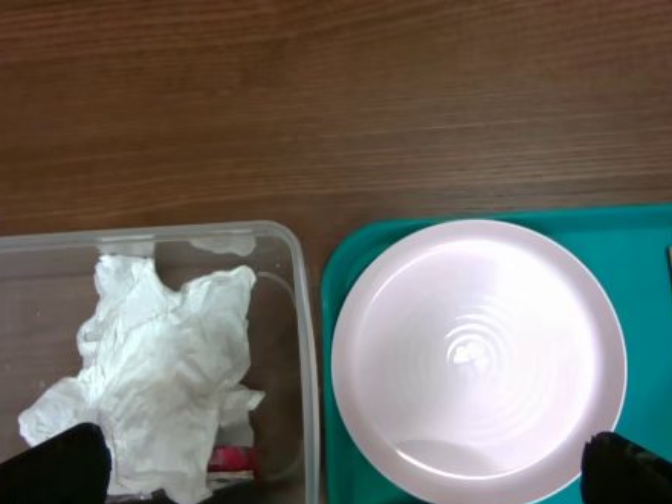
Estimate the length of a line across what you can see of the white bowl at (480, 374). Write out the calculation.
Real span ≈ 18.8 cm
Opposite edges: (391, 479), (564, 249)
Span in pixels = √((564 − 391)² + (479 − 249)²) = 288 px
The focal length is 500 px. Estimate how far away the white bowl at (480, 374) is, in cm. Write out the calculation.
Distance from the camera = focal length × real span / span in pixels = 500 × 18.8 / 288 = 32.6 cm
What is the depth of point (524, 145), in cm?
35.2
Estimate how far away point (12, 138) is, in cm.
38.8
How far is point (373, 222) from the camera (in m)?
0.357
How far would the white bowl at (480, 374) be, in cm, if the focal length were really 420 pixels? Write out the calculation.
Distance from the camera = focal length × real span / span in pixels = 420 × 18.8 / 288 = 27.4 cm
